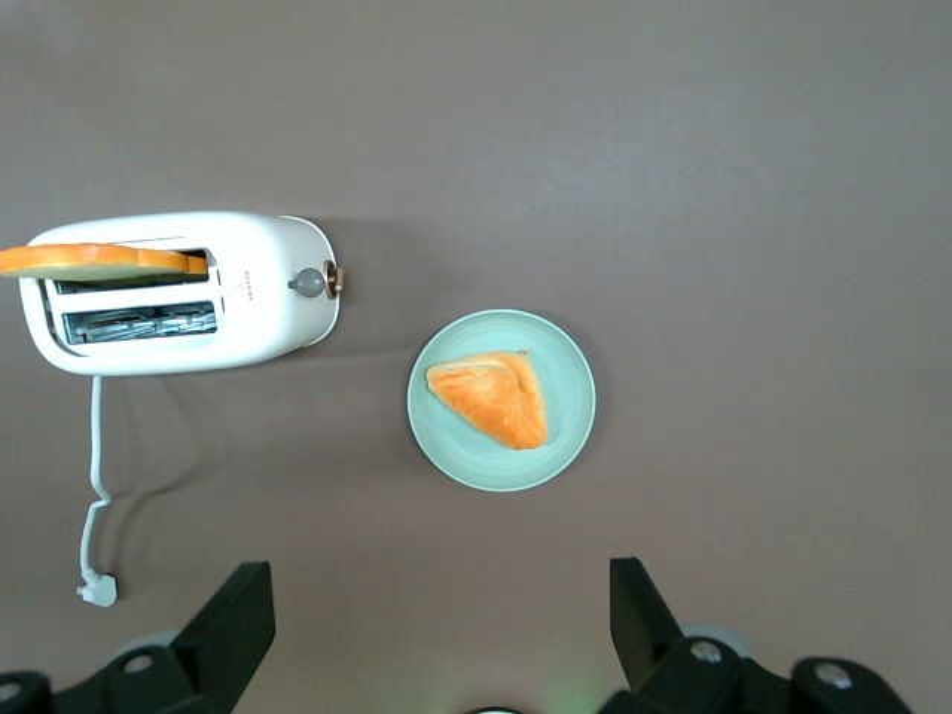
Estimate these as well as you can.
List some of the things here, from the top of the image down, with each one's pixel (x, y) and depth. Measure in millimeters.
- bread slice: [75, 262], 385 mm
- white toaster: [271, 287], 457 mm
- bread slice: [500, 393], 583 mm
- light green plate: [473, 460], 632 mm

